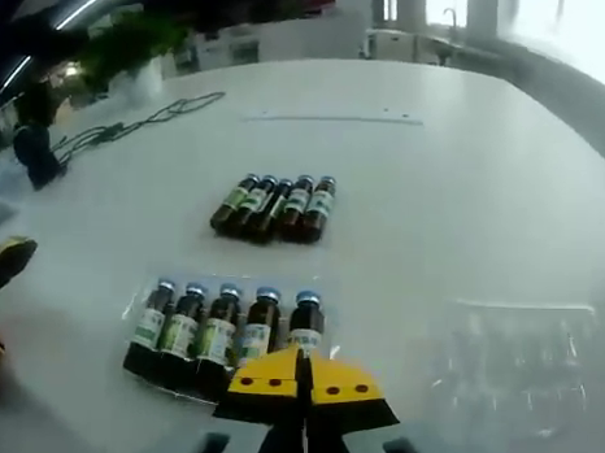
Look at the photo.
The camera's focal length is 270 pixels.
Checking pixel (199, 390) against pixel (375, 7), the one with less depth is pixel (199, 390).
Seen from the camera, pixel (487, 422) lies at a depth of 0.095 metres.
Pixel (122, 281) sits 0.195 metres from the camera.
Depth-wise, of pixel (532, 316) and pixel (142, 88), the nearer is pixel (532, 316).
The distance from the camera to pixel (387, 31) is 2.135 metres.
